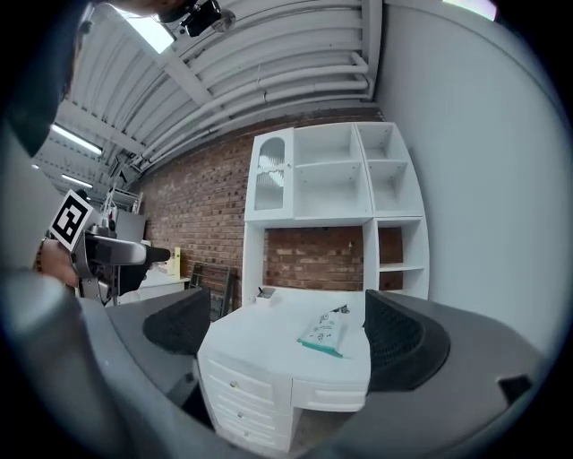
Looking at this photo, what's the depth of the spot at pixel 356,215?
62.0 centimetres.

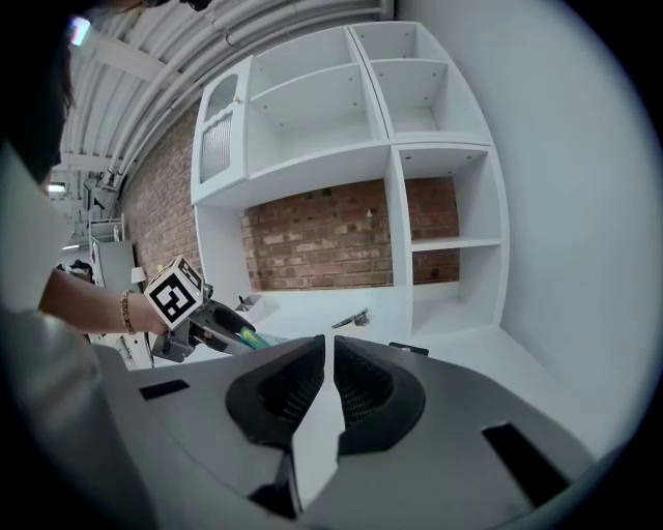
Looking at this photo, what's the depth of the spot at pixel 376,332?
43.6 centimetres.

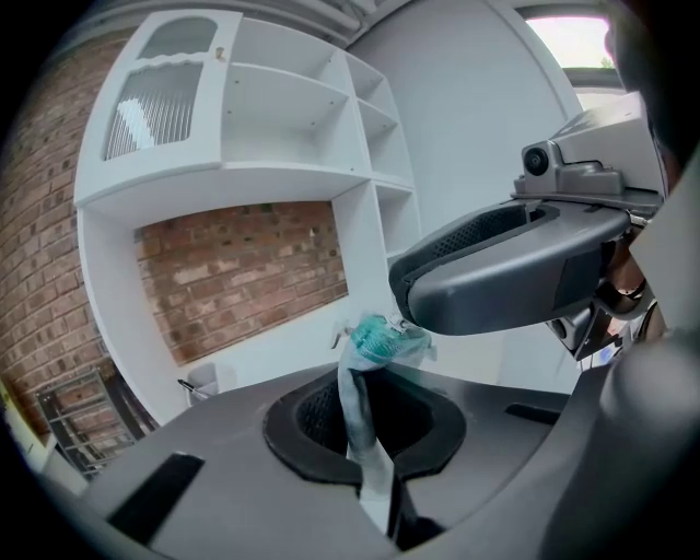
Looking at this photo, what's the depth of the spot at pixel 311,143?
56.6 centimetres.

